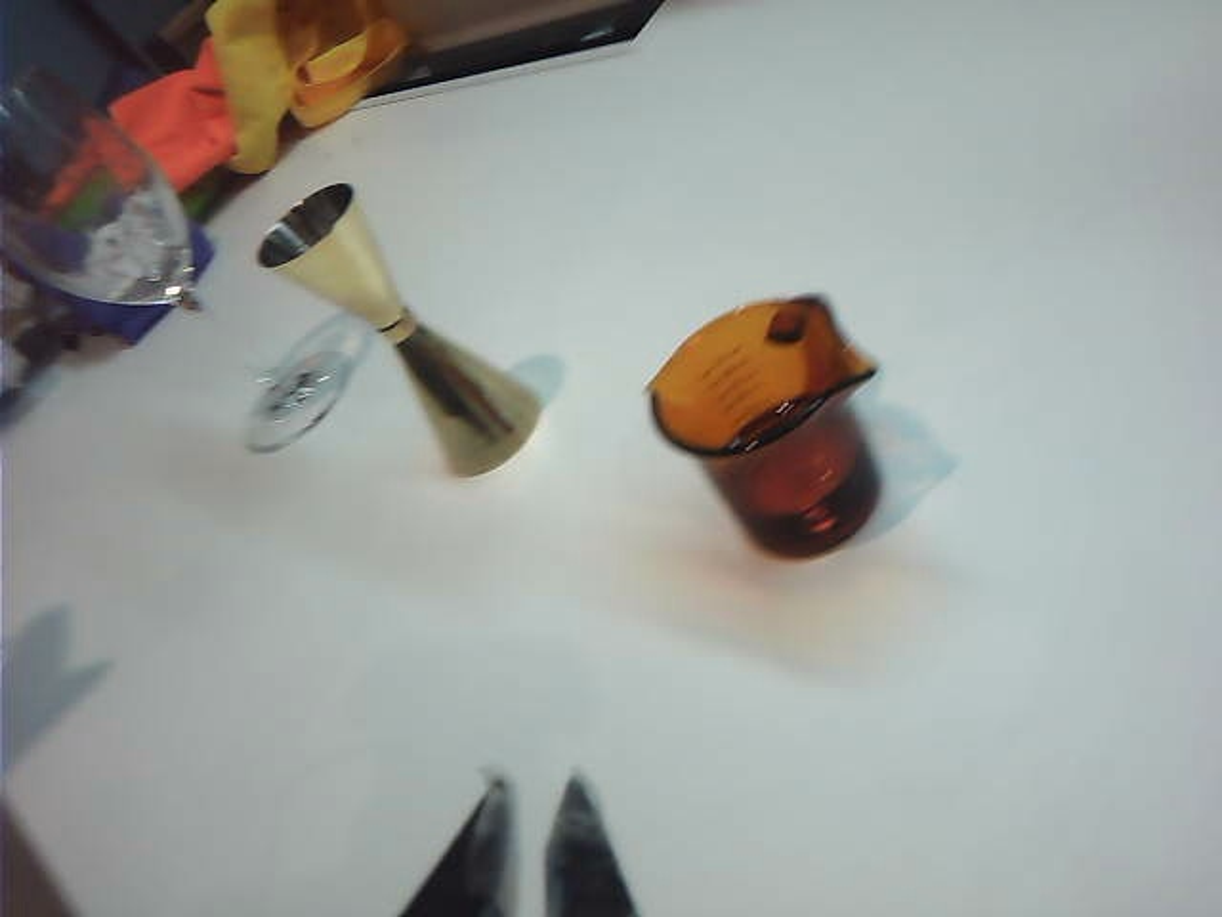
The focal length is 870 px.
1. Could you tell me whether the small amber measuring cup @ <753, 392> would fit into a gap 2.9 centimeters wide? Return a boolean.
False
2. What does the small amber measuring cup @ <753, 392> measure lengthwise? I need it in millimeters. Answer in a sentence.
The longest side of the small amber measuring cup @ <753, 392> is approximately 78 millimeters.
